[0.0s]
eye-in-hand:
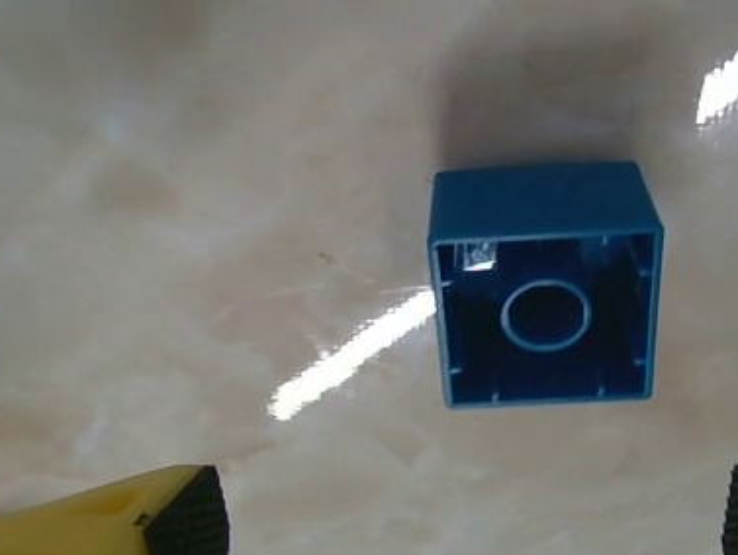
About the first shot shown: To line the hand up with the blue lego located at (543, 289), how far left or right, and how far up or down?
right 10 millimeters / up 10 millimeters

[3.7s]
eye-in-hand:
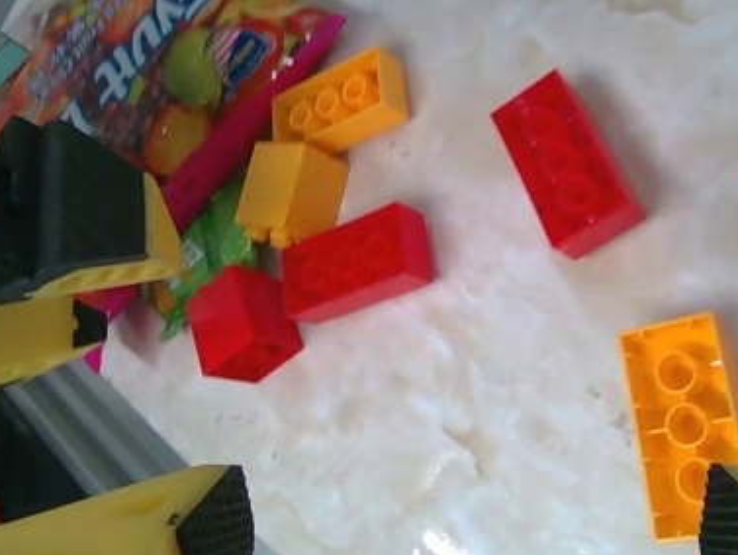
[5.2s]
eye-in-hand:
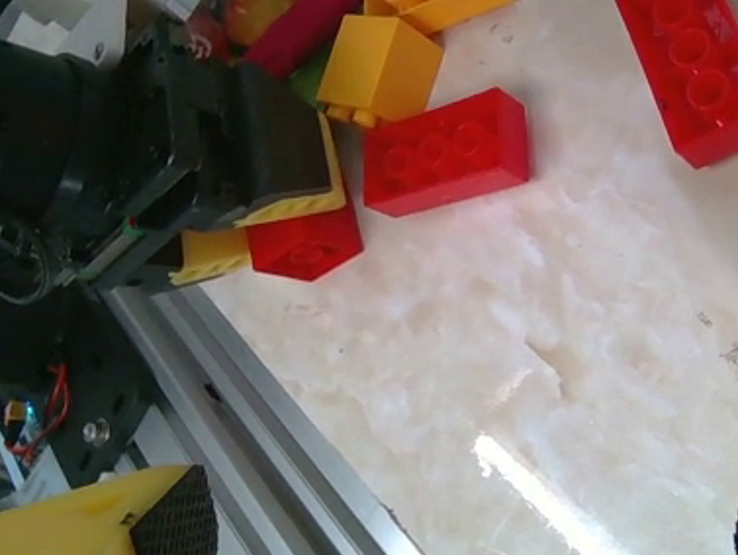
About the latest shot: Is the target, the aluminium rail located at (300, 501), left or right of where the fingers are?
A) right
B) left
B

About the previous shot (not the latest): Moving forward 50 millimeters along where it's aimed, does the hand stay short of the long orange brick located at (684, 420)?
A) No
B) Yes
B

